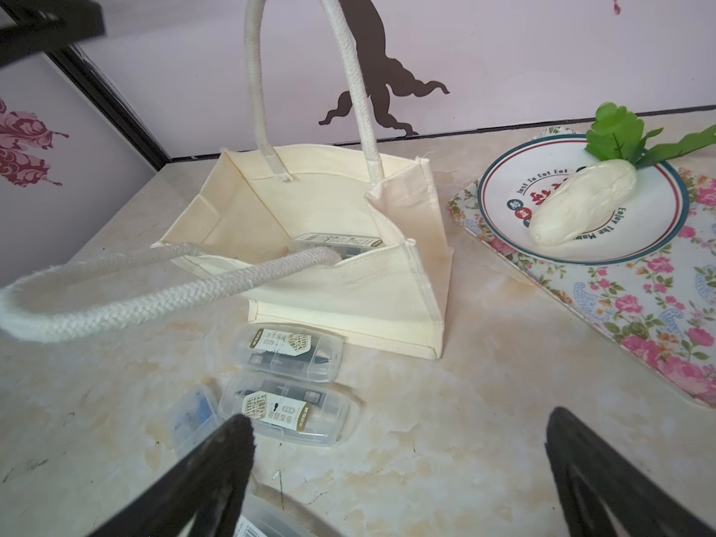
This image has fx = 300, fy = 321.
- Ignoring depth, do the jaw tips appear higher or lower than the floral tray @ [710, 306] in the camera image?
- Lower
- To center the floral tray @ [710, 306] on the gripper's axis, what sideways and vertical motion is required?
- Right 10.3 inches, then down 2.4 inches
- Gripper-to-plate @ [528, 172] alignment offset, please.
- Right 6.4 inches, then up 0.3 inches
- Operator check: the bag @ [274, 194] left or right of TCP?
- Left
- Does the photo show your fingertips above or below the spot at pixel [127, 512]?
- Above
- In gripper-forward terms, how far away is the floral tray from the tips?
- 5.9 inches
